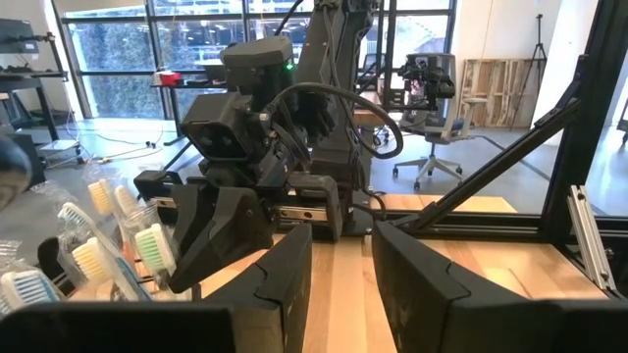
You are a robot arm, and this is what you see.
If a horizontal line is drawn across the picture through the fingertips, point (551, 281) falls below it.
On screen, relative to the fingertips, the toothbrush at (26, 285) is lower.
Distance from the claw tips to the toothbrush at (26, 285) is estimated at 17.7 cm.
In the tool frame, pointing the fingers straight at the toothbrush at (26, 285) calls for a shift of 16.4 cm to the left and 5.5 cm down.
